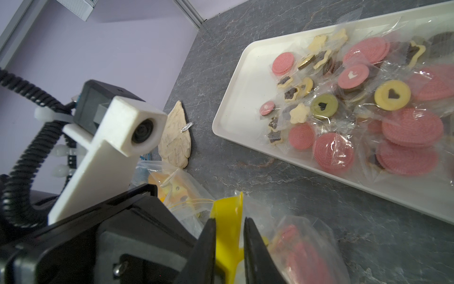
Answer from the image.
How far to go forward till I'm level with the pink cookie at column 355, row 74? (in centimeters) Roughly 14.1 cm ahead of the tips.
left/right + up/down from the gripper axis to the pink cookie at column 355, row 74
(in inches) The gripper should go 6.0 in to the right and 2.6 in up.
